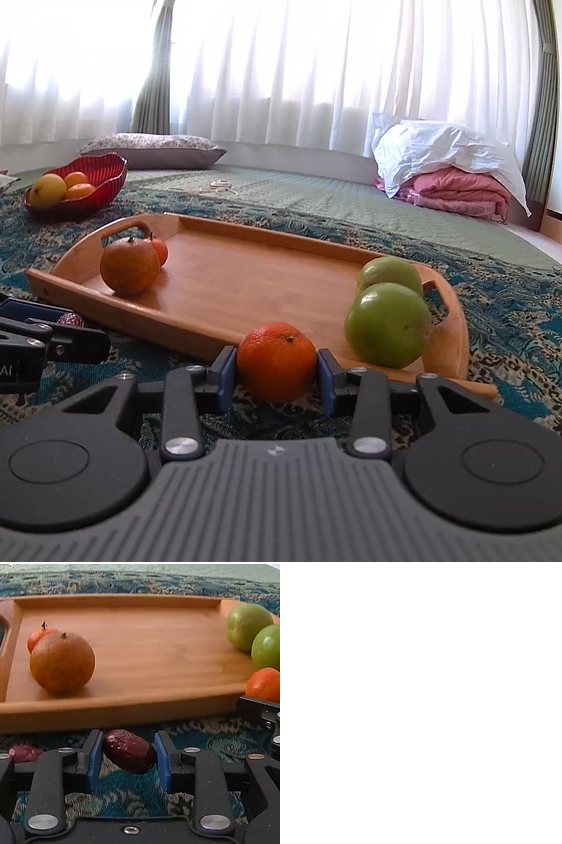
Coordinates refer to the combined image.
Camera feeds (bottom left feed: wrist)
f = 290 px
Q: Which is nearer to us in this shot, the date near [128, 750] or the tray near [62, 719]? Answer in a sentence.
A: The nearer one is the date.
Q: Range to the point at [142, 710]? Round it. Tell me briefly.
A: 21cm.
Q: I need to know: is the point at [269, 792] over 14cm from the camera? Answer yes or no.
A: No
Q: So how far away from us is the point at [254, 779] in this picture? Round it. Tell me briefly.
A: Estimated at 9cm.
